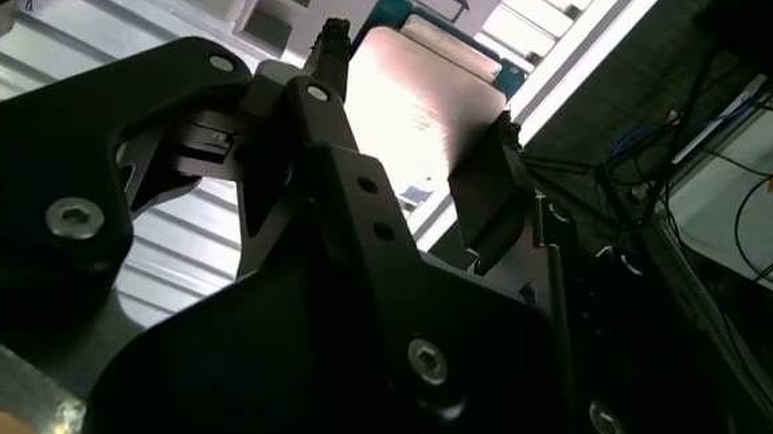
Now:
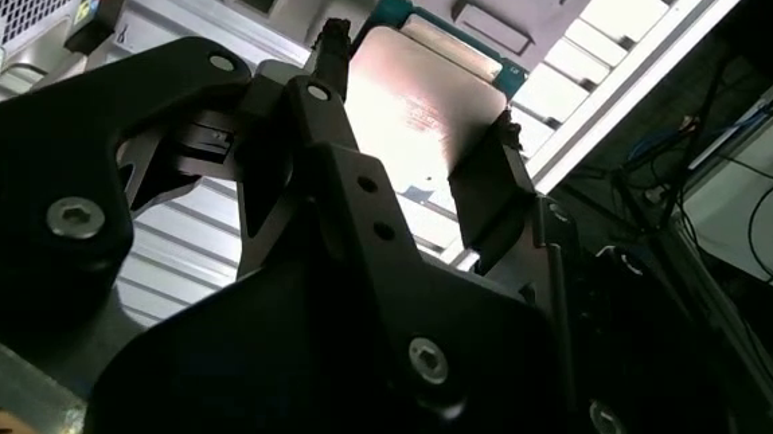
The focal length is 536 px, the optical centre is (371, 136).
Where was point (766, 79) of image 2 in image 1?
[750, 71]
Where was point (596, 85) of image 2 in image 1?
[541, 58]
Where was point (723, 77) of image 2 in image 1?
[709, 70]
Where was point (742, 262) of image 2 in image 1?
[729, 260]
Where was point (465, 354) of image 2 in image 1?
on the gripper
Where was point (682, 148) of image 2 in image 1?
[666, 143]
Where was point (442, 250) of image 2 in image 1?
hidden
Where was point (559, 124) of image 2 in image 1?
hidden
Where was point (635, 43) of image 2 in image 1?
[581, 12]
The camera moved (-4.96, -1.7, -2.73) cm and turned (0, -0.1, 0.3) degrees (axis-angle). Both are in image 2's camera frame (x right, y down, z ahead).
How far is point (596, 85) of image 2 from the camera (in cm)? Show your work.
Match in image 1: (541, 58)
Lens distortion: small
With the camera's turn undone = (541, 58) rotated by (0, 0.1, -0.3) degrees = (542, 57)
Disparity in x = 542 - 596 = -54 px
Pixels from centre = 542 - 371 = 171 px
Depth = (focal length * move right - pixels from centre * move ahead) / disparity = (536 * (-4.96) - 171 * (-2.73)) / (-54) = (-2658.56 - (-466.83)) / (-54) = -2191.73 / (-54) = 40.6 cm
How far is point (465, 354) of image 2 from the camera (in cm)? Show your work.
Match in image 1: it moves with the camera, so can't triangulate
Depth by eye ~ 6.7 cm
